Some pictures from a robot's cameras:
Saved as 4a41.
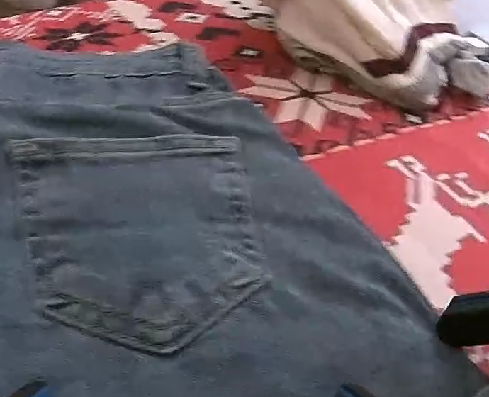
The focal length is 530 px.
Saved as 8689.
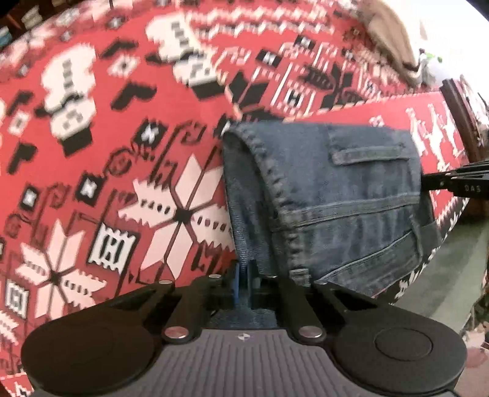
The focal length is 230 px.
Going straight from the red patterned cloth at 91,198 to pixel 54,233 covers 46 mm.
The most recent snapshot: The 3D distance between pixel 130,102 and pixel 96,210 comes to 97 mm.
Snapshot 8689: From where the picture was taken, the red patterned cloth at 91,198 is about 149 mm away.
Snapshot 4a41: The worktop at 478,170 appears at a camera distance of 345 mm.
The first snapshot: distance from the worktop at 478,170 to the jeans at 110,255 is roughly 262 mm
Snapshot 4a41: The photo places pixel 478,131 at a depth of 389 mm.
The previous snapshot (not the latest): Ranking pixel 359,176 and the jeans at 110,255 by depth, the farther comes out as pixel 359,176.
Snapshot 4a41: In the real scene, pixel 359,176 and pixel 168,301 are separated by 158 mm, point to point.
